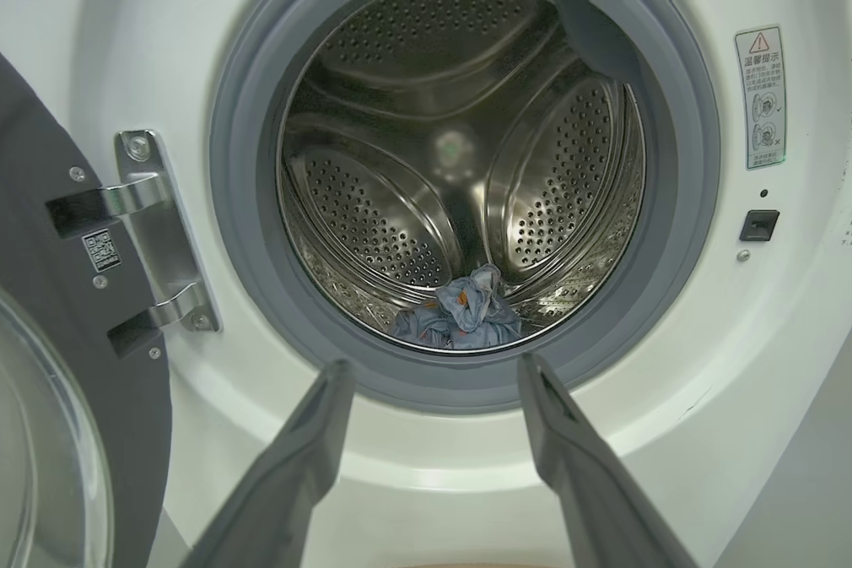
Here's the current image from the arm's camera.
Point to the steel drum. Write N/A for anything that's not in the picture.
(455,168)
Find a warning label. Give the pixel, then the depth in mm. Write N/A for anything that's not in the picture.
(762,98), 242 mm
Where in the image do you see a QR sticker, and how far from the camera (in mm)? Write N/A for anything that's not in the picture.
(100,251), 216 mm
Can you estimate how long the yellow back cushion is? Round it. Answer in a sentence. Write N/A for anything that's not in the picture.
N/A
